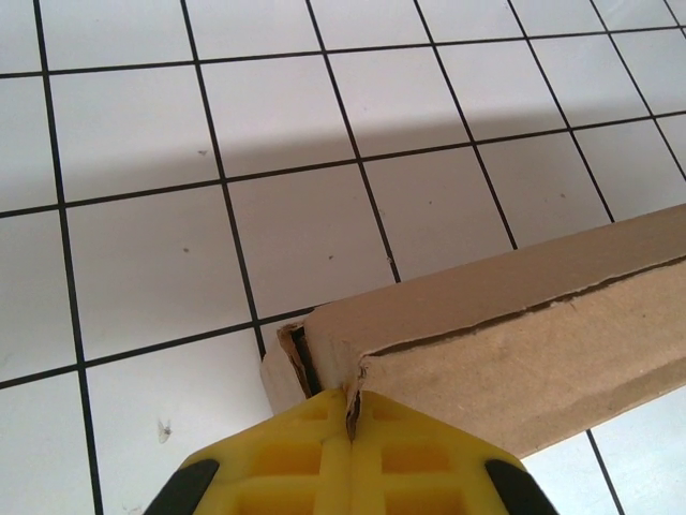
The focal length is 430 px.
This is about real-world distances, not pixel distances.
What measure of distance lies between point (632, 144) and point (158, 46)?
1.343 ft

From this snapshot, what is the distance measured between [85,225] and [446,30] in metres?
0.333

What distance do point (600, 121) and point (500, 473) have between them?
41.5 centimetres

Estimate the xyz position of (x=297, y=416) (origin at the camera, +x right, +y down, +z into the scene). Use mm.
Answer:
(-8, 29, 79)

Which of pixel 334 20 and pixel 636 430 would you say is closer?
pixel 636 430

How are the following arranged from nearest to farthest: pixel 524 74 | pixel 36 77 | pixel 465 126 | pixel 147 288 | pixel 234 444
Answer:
pixel 234 444
pixel 147 288
pixel 36 77
pixel 465 126
pixel 524 74

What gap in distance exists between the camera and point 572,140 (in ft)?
1.210

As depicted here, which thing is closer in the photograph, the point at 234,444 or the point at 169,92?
the point at 234,444

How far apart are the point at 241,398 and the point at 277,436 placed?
191mm

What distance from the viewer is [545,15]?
409 mm

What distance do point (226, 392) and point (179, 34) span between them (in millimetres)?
262

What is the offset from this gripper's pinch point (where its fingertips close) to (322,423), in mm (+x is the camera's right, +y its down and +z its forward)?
(-5, -5, -17)

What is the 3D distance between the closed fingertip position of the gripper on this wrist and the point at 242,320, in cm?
18.1

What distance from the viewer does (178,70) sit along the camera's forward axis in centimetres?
30.8

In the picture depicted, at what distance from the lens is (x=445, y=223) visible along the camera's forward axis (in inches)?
12.38

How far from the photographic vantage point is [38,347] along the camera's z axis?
0.236m

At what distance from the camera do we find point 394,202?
311 millimetres

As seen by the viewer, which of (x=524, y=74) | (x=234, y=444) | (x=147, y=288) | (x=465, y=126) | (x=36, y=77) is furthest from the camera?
(x=524, y=74)

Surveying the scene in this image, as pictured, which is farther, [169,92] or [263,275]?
[169,92]

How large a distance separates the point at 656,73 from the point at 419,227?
12.68 inches

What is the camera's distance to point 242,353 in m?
0.257

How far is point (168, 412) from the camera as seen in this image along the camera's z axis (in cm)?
23.9

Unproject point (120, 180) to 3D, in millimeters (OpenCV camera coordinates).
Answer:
(-143, -51, 274)

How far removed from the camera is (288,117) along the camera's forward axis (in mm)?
315

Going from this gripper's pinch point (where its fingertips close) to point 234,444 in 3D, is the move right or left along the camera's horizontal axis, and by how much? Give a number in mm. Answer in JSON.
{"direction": "left", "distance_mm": 19}

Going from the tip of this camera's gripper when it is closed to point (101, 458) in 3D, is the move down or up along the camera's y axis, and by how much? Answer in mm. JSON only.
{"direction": "down", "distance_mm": 73}

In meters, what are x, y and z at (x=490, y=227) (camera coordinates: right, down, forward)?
(0.113, -0.024, 0.321)
